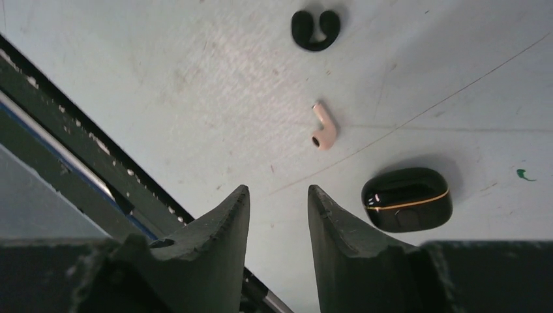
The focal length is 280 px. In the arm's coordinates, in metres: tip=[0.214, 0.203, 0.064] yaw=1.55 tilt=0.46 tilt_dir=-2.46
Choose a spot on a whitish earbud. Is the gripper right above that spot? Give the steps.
Whitish earbud: at (323, 137)
Where the gripper would land: (303, 140)
Error right in the picture ≈ 0.014 m
Error up in the picture ≈ 0.004 m
Picture right, in the arm's axes = (cos(yaw), sin(yaw)) = (cos(1.55), sin(1.55)) = (0.021, 1.000)
Picture up, in the arm's axes = (-sin(yaw), cos(yaw)) = (-1.000, 0.021)
Move = error right × picture right + error up × picture up = 0.014 × (0.021, 1.000) + 0.004 × (-1.000, 0.021) = (-0.004, 0.014) m
New position = tip + move = (0.214, 0.203) + (-0.004, 0.014) = (0.210, 0.217) m
Distance to move = √((-0.004)² + 0.014²) = 0.015 m
Lined up (within 0.02 m)? 0.015 < 0.02, so yes
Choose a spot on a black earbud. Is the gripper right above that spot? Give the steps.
Black earbud: at (302, 19)
Where the gripper would land: (303, 140)
Error right in the picture ≈ -0.001 m
Error up in the picture ≈ 0.078 m
Picture right, in the arm's axes = (cos(yaw), sin(yaw)) = (cos(1.55), sin(1.55)) = (0.021, 1.000)
Picture up, in the arm's axes = (-sin(yaw), cos(yaw)) = (-1.000, 0.021)
Move = error right × picture right + error up × picture up = -0.001 × (0.021, 1.000) + 0.078 × (-1.000, 0.021) = (-0.078, 0.001) m
New position = tip + move = (0.214, 0.203) + (-0.078, 0.001) = (0.136, 0.204) m
Distance to move = √((-0.078)² + 0.001²) = 0.078 m
Lined up (within 0.02 m)? 0.078 ≥ 0.02, so no
